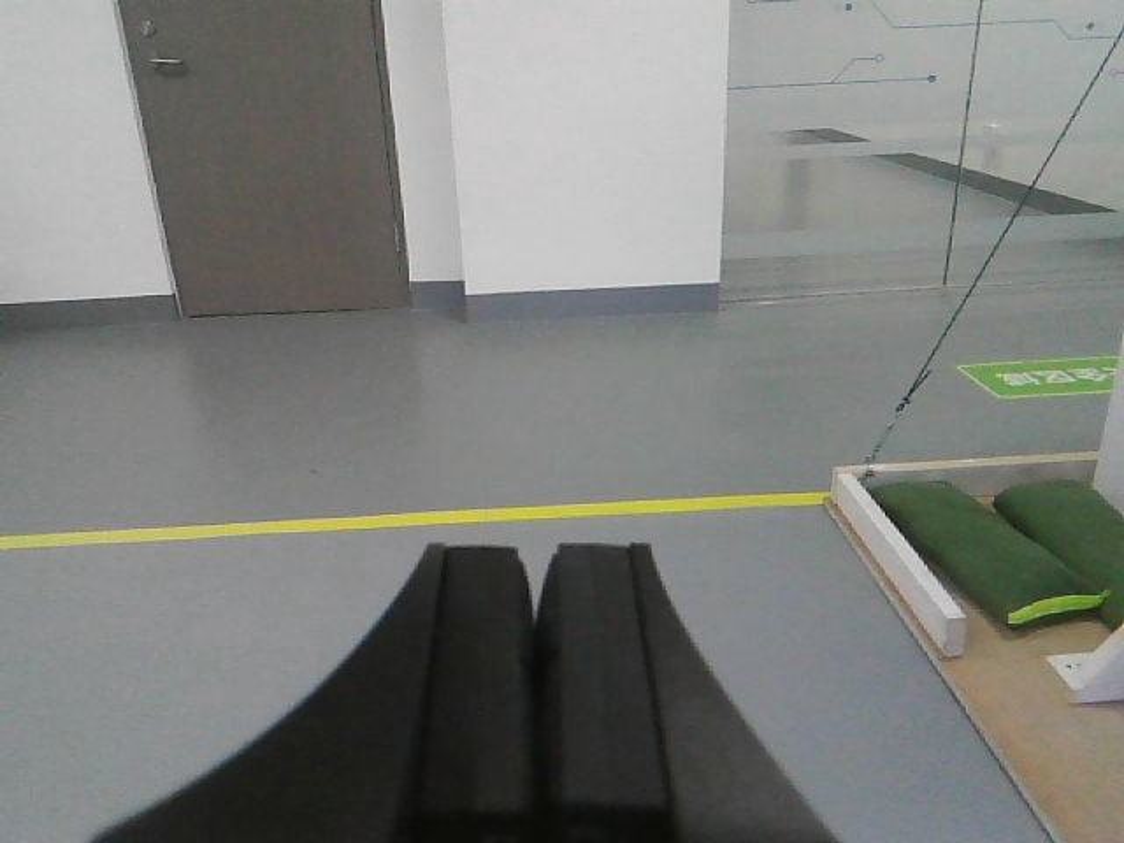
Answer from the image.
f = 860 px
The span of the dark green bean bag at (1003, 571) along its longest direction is four hundred one millimetres.
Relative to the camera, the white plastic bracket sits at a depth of one thousand two hundred ninety millimetres.
